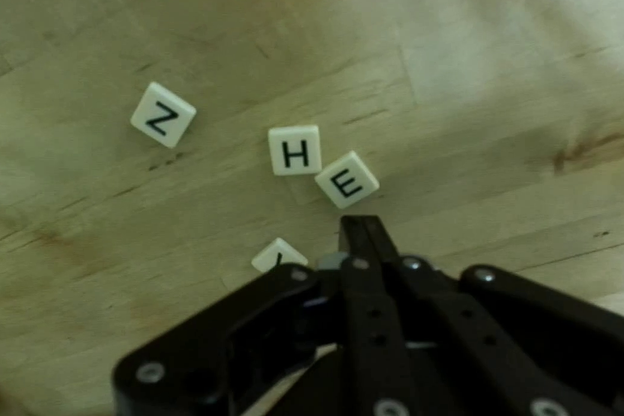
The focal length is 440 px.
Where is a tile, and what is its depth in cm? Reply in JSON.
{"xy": [345, 180], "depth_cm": 17.1}
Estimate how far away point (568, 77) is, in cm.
14.7
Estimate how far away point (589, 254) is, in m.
0.185
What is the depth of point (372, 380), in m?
0.075
